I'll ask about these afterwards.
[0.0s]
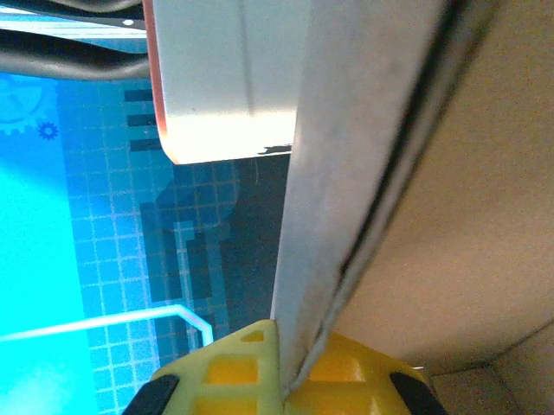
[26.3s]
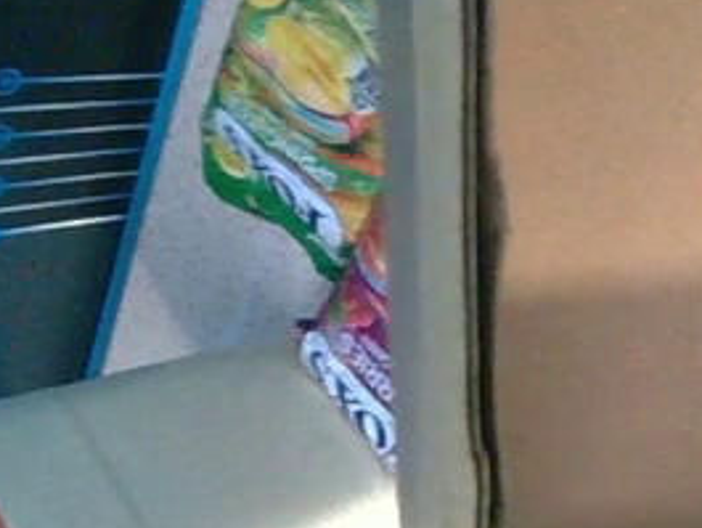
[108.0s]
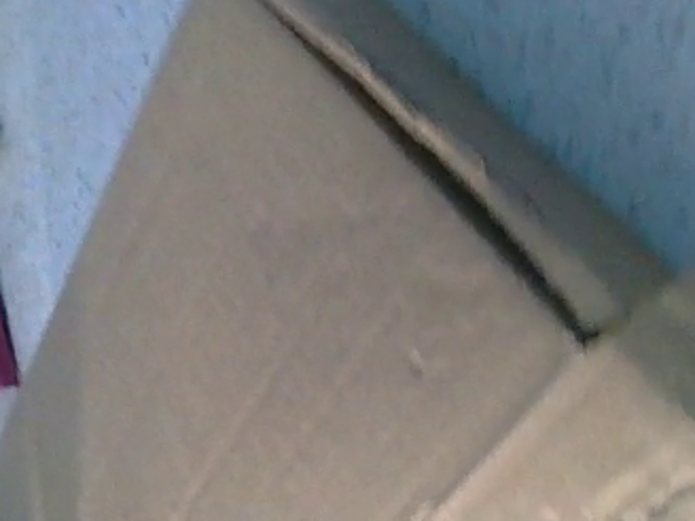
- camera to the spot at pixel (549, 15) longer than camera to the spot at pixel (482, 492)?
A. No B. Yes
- B.
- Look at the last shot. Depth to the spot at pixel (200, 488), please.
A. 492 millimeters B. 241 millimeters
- B.
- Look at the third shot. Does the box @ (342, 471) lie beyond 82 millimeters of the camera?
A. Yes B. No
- A.
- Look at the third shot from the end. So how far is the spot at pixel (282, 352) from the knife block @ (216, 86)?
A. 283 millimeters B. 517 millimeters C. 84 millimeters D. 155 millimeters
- D.
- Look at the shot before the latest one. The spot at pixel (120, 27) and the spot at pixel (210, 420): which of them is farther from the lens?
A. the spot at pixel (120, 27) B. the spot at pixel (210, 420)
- A.
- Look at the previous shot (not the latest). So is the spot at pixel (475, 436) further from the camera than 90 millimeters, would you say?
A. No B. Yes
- A.
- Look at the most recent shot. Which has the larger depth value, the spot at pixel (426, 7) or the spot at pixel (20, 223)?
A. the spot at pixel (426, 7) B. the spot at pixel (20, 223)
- B.
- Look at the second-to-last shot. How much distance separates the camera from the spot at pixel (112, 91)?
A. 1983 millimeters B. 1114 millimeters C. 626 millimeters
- C.
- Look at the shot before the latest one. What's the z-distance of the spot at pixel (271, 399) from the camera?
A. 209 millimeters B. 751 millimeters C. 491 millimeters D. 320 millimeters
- C.
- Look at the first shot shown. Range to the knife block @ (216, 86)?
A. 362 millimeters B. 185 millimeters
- B.
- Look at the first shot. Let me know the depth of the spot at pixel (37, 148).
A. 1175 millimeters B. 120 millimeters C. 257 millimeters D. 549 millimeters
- D.
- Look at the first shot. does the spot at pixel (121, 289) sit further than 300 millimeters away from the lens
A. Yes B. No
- A.
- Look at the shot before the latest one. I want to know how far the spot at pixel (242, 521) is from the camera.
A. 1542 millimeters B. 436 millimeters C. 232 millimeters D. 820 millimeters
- B.
